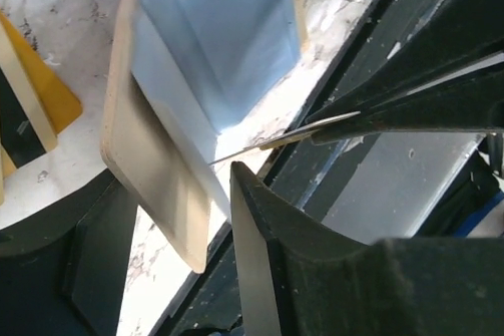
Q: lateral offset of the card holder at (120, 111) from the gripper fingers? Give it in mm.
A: The left-right offset of the card holder at (120, 111) with respect to the end effector is 17 millimetres left.
